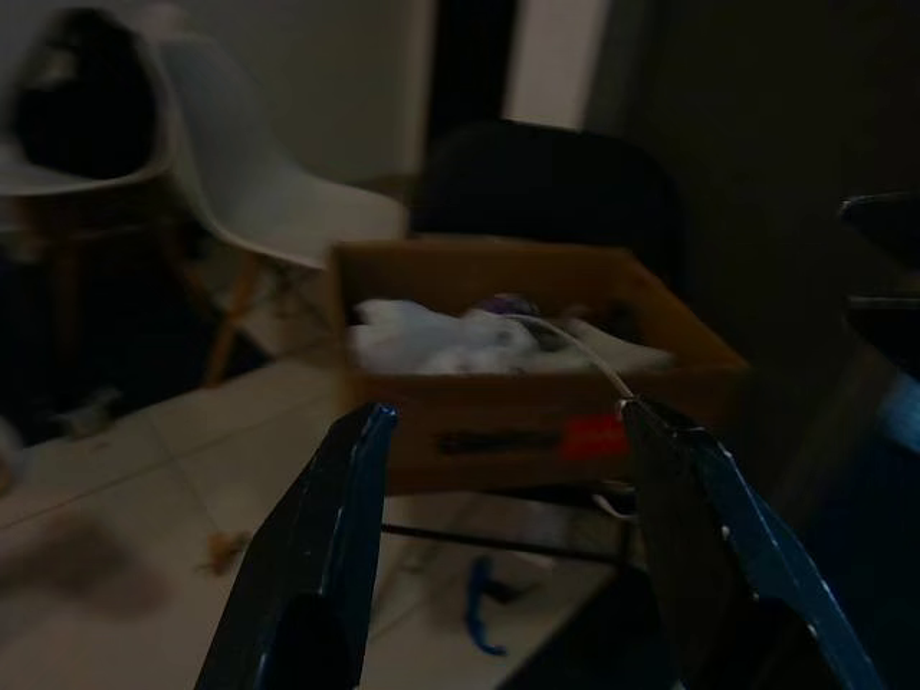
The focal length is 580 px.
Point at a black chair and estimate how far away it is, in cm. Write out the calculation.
Location: (539, 180)
Endpoints: (424, 164), (683, 224)
Size in pixels = √((683 − 424)² + (224 − 164)²) = 266 px
Physical size ≈ 41.8 cm
Depth = focal length × physical size / size in pixels = 580 × 41.8 / 266 = 91.1 cm
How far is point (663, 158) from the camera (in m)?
0.923
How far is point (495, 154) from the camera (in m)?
0.907
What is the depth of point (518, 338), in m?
0.695
